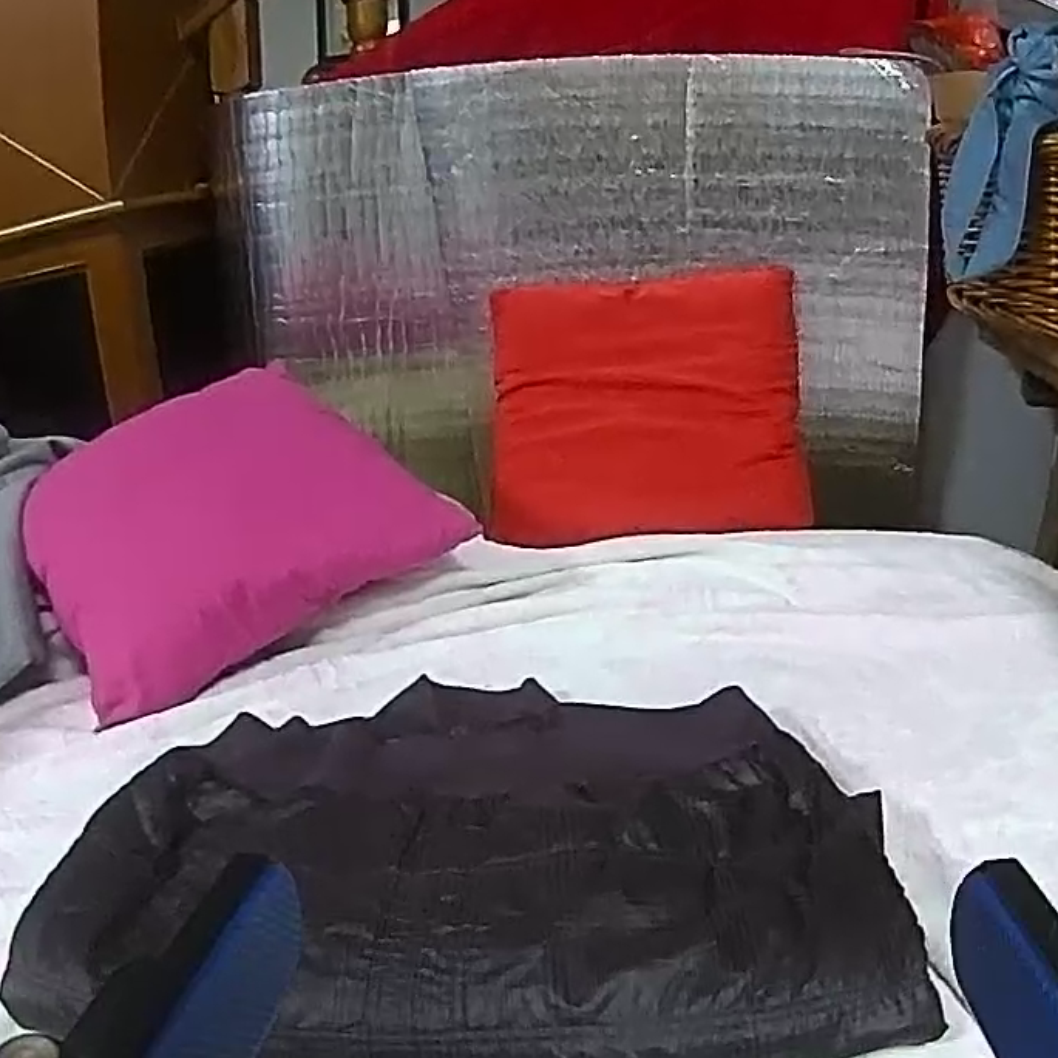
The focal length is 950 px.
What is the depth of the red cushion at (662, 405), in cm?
124.4
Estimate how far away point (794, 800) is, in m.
0.587
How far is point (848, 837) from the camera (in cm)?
54.5
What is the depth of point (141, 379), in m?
1.147
